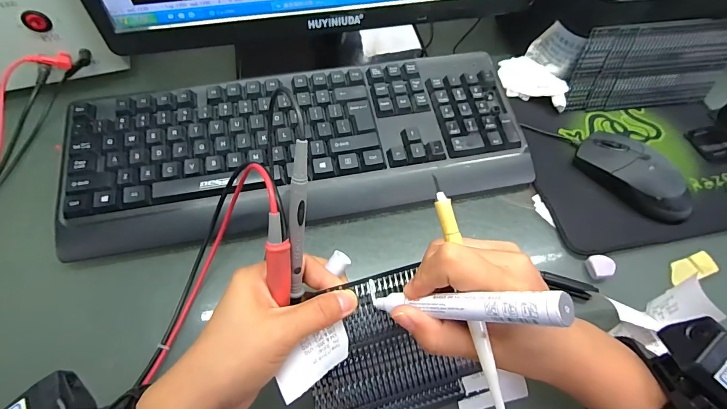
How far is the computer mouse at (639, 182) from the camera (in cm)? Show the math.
Endpoints: (584, 139), (690, 214)
Physical span ≈ 12.8 cm
Apparent span = √((690 - 584)² + (214 - 139)²) = 130 px
Focal length ≈ 370 px
Distance from the camera = focal length · physical span / apparent span = 370 · 12.8 / 130 = 36.4 cm
